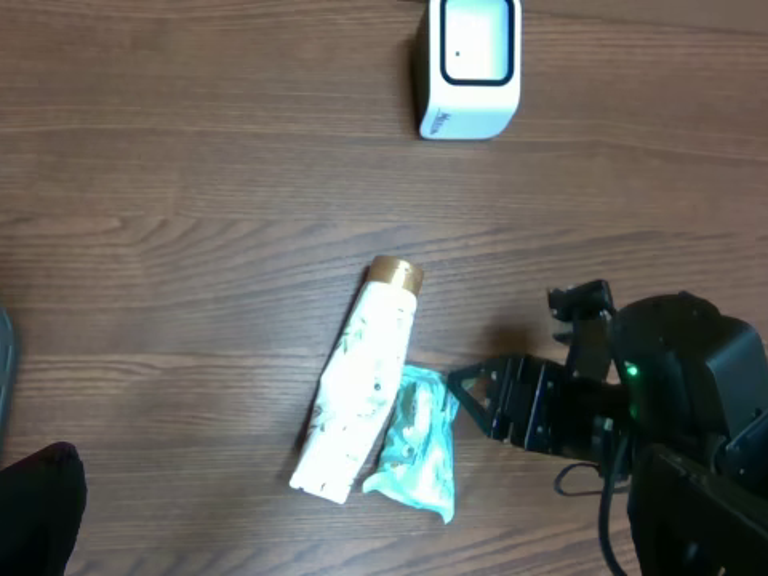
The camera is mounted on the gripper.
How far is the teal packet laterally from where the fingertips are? Right: 5 centimetres.
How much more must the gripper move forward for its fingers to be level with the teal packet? 24 centimetres.
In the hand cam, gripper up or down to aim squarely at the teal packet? Down.
